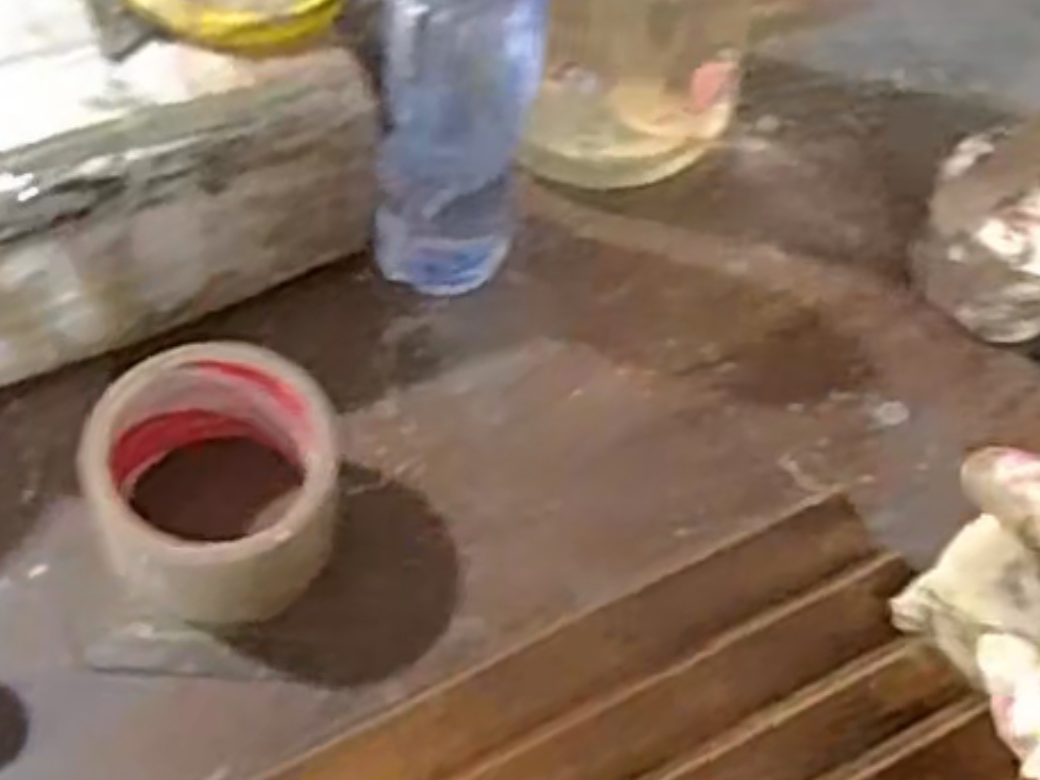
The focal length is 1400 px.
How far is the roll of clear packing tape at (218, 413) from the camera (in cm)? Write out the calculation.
Opposite edges: (209, 341), (209, 634)
Actual size ≈ 10.8 cm
Size in the image = 634 − 341 = 293 px
Depth = focal length × actual size ÷ size in the image = 1400 × 10.8 ÷ 293 = 51.6 cm
